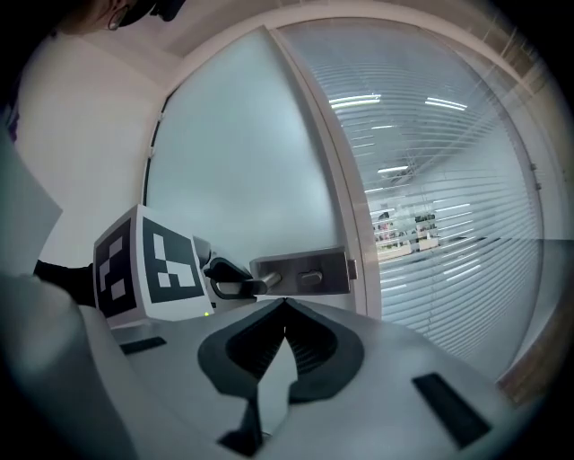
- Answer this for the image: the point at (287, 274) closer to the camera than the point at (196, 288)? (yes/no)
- No.
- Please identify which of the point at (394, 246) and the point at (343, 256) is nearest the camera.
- The point at (343, 256).
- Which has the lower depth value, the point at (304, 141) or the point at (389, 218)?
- The point at (389, 218).
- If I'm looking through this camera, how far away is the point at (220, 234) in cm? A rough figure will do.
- 36 cm.
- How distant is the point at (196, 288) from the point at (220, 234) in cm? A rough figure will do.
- 29 cm.
